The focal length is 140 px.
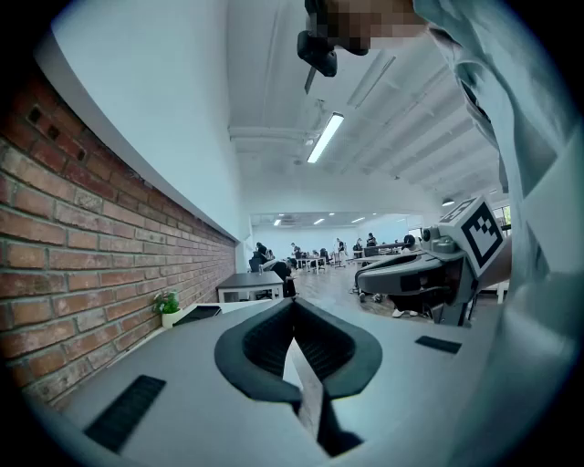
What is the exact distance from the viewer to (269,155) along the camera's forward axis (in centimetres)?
273.8

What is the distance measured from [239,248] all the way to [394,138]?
4.565 meters

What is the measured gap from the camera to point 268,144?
2.374m

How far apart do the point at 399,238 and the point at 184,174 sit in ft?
20.705

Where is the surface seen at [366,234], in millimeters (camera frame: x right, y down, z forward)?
(2755, 86, 4781)

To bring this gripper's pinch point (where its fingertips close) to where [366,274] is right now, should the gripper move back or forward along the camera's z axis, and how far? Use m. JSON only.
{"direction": "forward", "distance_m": 0.044}

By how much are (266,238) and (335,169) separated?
317.8 cm

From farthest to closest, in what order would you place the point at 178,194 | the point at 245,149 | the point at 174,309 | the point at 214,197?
the point at 245,149 → the point at 214,197 → the point at 178,194 → the point at 174,309

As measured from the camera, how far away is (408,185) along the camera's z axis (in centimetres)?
421.6

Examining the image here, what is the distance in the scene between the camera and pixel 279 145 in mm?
2423

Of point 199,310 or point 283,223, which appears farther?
point 283,223

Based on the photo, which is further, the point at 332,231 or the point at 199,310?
the point at 332,231

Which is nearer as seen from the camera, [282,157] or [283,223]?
[282,157]

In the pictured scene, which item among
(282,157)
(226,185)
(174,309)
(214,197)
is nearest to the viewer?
(174,309)

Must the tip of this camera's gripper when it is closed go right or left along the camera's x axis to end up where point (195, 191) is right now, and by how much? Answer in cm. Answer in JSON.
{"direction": "left", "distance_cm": 64.1}

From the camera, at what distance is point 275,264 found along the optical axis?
301.8 centimetres

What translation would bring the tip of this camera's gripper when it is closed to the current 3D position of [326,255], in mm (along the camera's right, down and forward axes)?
(1247, 807, 4865)

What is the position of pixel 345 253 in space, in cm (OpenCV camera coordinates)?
(195.6, 75.8, 486.8)

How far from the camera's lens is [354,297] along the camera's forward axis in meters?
2.664

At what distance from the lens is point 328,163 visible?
3.487 meters

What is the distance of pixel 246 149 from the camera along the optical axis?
7.943ft

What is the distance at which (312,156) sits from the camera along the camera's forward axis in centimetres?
256.9

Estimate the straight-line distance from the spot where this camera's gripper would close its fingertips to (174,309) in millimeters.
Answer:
800

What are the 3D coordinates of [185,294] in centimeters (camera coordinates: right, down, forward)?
(-74.2, 43.1, 78.0)

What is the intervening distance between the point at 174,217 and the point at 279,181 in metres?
3.063

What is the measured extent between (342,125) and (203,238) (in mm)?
2968

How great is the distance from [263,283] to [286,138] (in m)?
2.128
